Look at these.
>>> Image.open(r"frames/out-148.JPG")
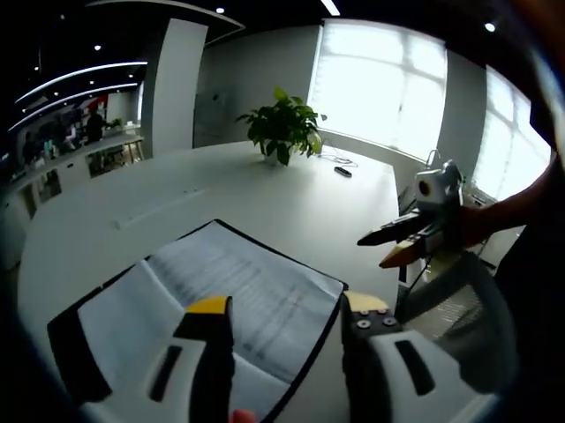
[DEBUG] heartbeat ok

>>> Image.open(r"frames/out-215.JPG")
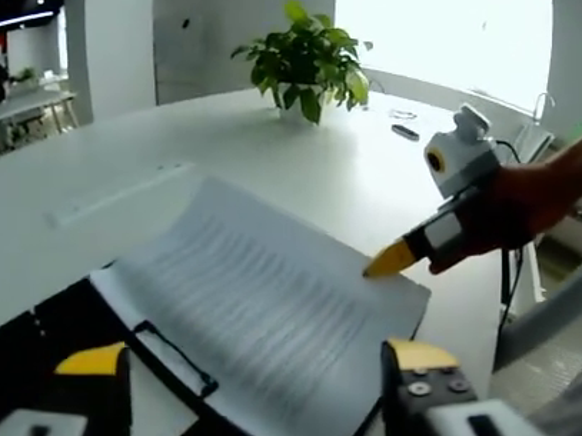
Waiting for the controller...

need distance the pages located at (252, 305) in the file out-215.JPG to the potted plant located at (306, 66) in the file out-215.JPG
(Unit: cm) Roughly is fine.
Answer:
69
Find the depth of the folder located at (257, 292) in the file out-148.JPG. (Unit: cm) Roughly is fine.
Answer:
25
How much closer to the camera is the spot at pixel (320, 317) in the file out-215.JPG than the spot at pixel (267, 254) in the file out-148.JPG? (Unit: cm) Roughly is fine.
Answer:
7
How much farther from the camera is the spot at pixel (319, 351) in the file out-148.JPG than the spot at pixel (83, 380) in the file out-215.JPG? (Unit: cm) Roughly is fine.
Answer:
12
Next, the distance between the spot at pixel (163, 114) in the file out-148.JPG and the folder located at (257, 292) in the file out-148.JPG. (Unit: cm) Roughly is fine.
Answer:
280
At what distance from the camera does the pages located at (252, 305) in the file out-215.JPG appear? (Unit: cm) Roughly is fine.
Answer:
27
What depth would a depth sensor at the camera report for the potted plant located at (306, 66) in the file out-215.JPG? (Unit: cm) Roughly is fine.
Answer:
74
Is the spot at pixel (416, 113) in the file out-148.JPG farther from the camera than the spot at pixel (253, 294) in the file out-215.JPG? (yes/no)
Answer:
yes
